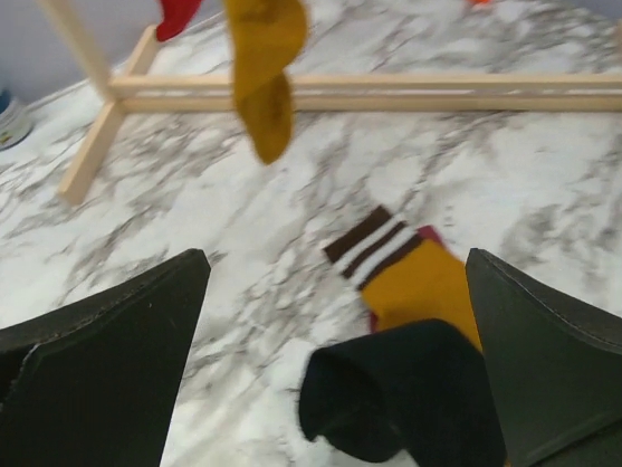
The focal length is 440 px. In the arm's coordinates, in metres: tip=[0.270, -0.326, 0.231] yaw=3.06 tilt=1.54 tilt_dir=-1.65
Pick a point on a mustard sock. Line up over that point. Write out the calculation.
Mustard sock: pixel (265, 11)
Where the gripper would land: (351, 363)
Error right in the image ≈ -0.042 m
Error up in the image ≈ 0.146 m
Image right, in the arm's axes = (cos(yaw), sin(yaw)) = (cos(3.06), sin(3.06)) = (-0.997, 0.082)
Image up, in the arm's axes = (-sin(yaw), cos(yaw)) = (-0.082, -0.997)
Move = error right * image right + error up * image up = -0.042 * (-0.997, 0.082) + 0.146 * (-0.082, -0.997) = (0.030, -0.149) m
Target = tip + move = (0.270, -0.326) + (0.030, -0.149) = (0.300, -0.475) m
Distance to move = sqrt(0.030^2 + (-0.149)^2) = 0.152 m
Lined up already (within 0.02 m)? 0.152 >= 0.02, so no
